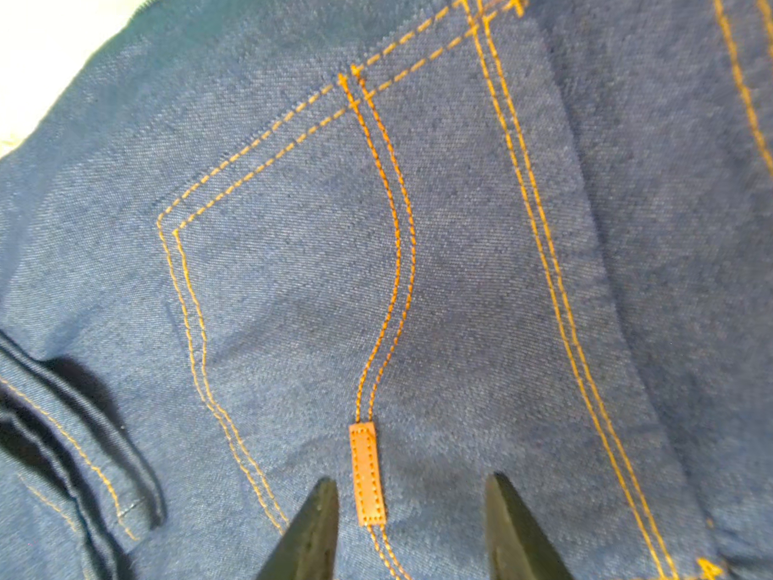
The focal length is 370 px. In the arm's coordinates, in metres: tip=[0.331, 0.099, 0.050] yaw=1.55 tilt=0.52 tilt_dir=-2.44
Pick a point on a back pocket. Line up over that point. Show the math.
Back pocket: at (363, 305)
Going straight down, the gripper lands at: (430, 452)
Gap right in the image ~ -0.021 m
Gap up in the image ~ 0.043 m
Image right, in the arm's axes = (cos(yaw), sin(yaw)) = (cos(1.55), sin(1.55)) = (0.021, 1.000)
Image up, in the arm's axes = (-sin(yaw), cos(yaw)) = (-1.000, 0.021)
Move = gap right * image right + gap up * image up = -0.021 * (0.021, 1.000) + 0.043 * (-1.000, 0.021) = (-0.043, -0.020) m
Goal = tip + move = (0.331, 0.099) + (-0.043, -0.020) = (0.288, 0.079) m
Length of the move = sqrt((-0.043)**2 + (-0.020)**2) = 0.047 m
Lined up before the move (within 0.02 m)? 0.047 >= 0.02, so no
